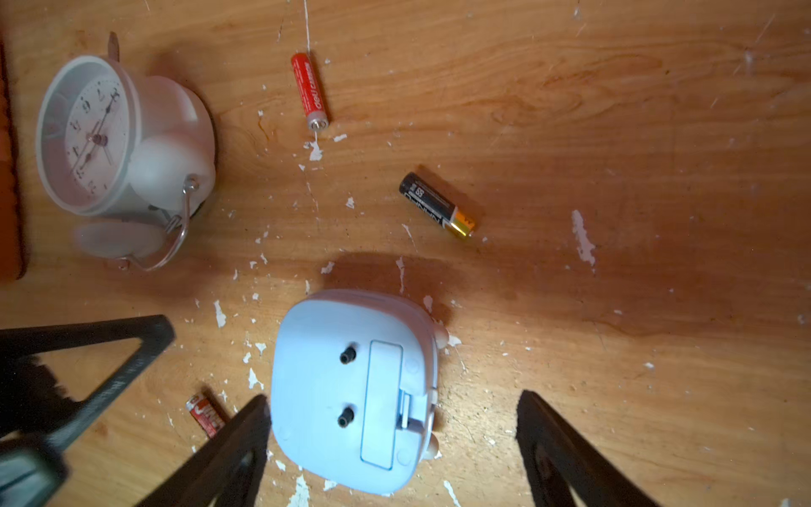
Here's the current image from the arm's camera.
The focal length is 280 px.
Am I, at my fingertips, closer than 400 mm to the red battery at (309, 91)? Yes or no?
yes
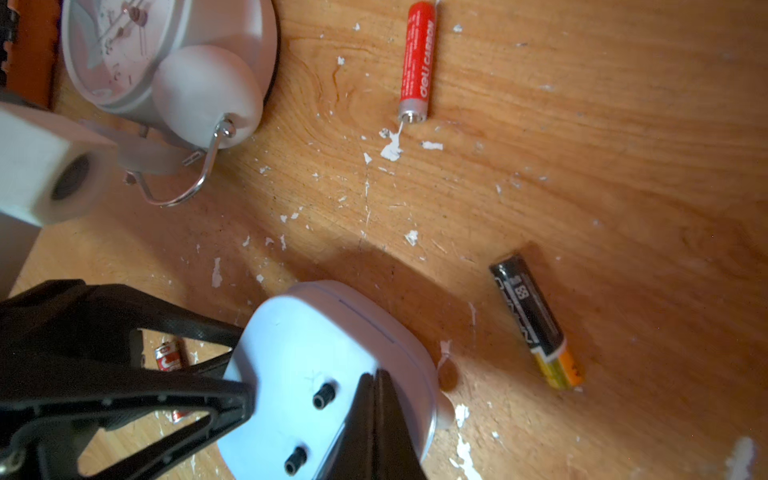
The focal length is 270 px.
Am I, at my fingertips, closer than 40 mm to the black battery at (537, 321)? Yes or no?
no
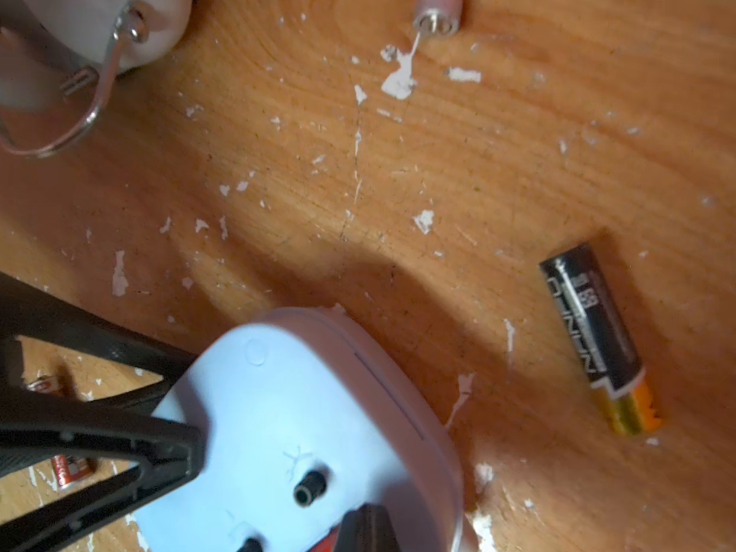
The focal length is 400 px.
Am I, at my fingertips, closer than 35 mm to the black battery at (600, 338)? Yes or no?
no
